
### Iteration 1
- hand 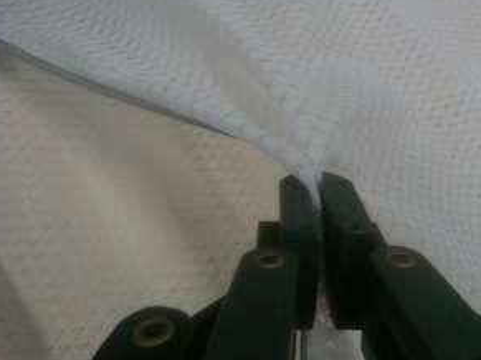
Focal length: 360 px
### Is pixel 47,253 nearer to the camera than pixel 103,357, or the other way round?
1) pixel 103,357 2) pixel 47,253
1) pixel 103,357

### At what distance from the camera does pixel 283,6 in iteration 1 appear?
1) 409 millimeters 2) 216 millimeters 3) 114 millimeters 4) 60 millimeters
2) 216 millimeters

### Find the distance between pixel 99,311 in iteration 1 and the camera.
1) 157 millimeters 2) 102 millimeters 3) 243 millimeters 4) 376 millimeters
1) 157 millimeters


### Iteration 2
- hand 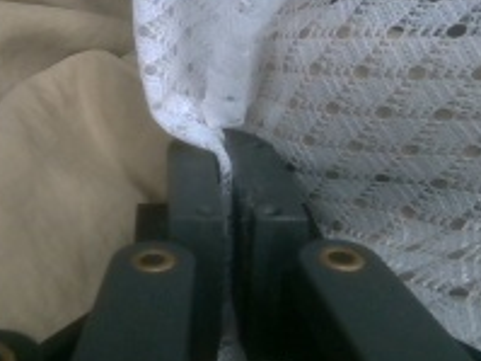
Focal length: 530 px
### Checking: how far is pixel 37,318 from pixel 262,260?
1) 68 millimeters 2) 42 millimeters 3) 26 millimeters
1) 68 millimeters

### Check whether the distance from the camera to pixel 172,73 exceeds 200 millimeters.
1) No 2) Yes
1) No

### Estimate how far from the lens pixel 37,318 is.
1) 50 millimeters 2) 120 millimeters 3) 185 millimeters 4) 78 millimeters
2) 120 millimeters

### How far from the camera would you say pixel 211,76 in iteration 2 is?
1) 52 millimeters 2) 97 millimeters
2) 97 millimeters

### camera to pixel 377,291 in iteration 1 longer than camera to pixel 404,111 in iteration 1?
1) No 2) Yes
1) No


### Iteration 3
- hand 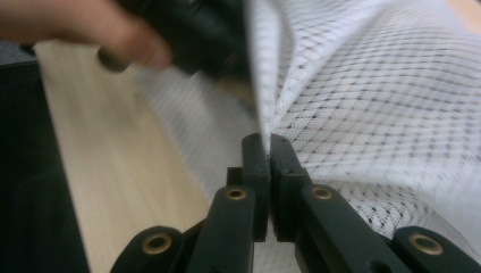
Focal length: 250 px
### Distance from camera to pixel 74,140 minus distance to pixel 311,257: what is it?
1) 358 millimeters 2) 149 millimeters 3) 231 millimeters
2) 149 millimeters

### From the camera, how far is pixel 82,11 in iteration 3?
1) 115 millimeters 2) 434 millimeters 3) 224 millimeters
1) 115 millimeters

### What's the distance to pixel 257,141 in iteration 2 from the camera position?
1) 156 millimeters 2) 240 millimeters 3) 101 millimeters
3) 101 millimeters

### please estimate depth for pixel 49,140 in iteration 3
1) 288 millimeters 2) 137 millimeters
1) 288 millimeters

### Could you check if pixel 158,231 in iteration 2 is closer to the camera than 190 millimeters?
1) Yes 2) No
1) Yes

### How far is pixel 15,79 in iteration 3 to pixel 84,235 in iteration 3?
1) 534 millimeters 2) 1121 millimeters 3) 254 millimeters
3) 254 millimeters

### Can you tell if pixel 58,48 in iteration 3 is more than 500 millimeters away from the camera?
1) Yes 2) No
2) No

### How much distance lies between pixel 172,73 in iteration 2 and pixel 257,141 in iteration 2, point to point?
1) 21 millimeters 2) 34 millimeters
1) 21 millimeters

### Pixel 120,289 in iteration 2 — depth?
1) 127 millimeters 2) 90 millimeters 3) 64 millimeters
3) 64 millimeters

